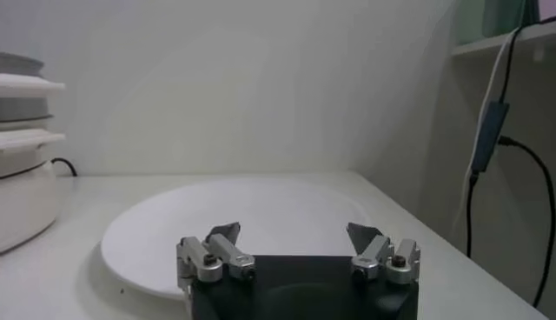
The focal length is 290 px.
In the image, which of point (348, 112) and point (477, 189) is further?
point (477, 189)

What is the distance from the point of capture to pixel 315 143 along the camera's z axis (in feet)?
2.261

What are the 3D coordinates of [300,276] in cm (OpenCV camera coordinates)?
(1.0, 5.8, 14.4)

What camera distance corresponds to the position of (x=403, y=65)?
66.2 centimetres

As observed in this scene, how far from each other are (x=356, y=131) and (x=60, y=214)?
1.979 feet

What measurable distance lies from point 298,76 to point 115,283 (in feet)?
1.716

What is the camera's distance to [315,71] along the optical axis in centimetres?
64.7

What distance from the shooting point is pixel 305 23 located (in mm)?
617

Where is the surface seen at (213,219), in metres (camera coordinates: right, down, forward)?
(-0.098, 0.084, 0.411)

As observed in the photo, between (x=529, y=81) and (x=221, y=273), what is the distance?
842 millimetres

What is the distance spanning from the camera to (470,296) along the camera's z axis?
26.1 centimetres

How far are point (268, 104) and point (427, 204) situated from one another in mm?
500

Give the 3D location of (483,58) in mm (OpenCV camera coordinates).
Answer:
(470, -238, 655)

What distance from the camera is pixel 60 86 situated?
1.143 feet

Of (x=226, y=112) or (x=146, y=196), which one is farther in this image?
(x=226, y=112)

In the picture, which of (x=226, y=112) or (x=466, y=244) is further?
(x=466, y=244)

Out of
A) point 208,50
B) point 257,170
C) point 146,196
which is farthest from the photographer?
point 257,170

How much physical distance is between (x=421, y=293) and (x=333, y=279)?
6.86 inches

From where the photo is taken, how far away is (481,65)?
2.217ft

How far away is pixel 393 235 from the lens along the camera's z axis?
0.375m

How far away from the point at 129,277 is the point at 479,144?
58.0cm

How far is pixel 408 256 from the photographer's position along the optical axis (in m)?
0.152

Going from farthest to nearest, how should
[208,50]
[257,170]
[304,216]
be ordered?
[257,170] > [208,50] > [304,216]
